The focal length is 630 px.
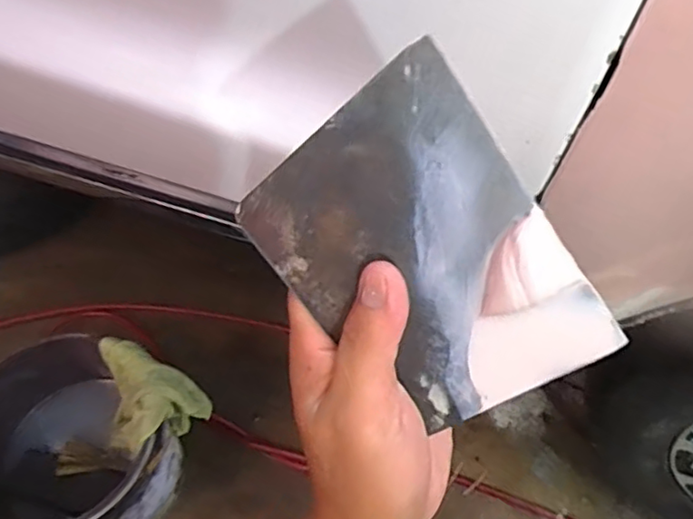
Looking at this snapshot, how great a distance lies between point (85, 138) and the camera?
1.302 meters

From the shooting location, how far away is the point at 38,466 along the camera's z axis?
819mm

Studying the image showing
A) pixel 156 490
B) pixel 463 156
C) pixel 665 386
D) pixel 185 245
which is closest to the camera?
pixel 463 156

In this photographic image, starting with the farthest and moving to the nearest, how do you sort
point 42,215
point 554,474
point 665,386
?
1. point 42,215
2. point 554,474
3. point 665,386

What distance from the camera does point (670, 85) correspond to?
306 mm

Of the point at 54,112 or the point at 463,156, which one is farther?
the point at 54,112

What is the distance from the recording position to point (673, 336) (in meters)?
0.537

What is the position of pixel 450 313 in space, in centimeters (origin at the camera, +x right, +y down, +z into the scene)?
(4.2, 2.2, 25.3)

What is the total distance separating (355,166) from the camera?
23.2 cm

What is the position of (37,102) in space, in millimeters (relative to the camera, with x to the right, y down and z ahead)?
(-575, -293, 1169)

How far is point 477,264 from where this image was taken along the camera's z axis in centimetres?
24.5

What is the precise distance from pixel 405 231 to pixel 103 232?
1.077 m

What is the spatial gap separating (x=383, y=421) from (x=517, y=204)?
0.315ft

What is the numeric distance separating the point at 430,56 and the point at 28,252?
3.699 ft

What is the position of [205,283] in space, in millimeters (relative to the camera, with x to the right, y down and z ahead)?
(-299, 51, 1330)

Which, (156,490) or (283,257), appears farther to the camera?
(156,490)

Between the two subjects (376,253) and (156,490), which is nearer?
(376,253)

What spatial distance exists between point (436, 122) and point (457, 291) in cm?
6.7

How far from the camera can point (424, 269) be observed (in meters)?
0.248

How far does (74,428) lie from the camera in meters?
0.932

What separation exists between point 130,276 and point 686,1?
114.8cm

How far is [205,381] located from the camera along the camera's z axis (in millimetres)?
1065

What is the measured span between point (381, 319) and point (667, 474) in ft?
2.143
